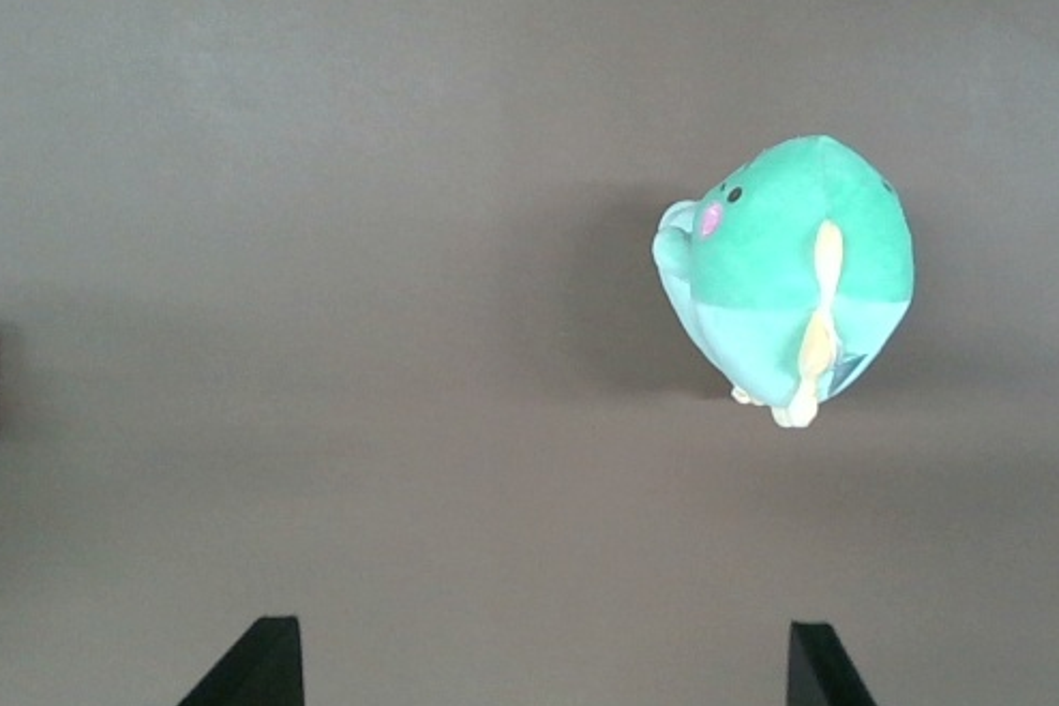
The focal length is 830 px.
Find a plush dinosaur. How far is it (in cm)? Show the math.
Pixel: (796, 273)
Opposite edges: (730, 177), (865, 367)
Size in the image = sqrt((865 - 730)^2 + (367 - 177)^2) = 233 px
Actual size: about 10.5 cm
Depth = focal length * actual size / size in the image = 830 * 10.5 / 233 = 37.4 cm
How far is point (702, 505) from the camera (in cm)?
55.9
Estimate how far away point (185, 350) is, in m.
0.55
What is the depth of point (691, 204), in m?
0.50
